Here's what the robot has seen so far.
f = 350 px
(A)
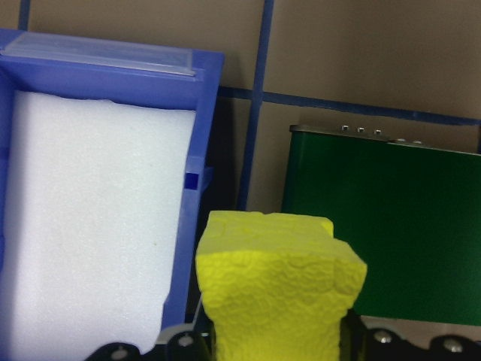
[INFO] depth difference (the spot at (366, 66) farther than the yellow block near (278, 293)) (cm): 21.9
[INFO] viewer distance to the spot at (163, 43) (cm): 34.7
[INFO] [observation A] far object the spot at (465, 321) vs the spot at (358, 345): spot at (465, 321)
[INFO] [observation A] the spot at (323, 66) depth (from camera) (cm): 35.1
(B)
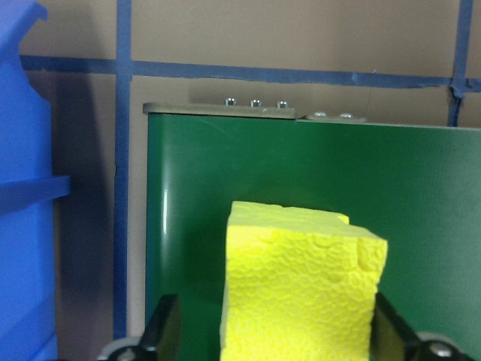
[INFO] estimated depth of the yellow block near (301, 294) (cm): 13.2
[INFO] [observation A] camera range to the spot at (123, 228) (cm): 32.6
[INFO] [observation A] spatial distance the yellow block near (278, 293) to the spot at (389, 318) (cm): 21.4
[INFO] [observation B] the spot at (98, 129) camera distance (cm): 24.6
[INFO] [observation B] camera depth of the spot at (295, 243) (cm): 13.0
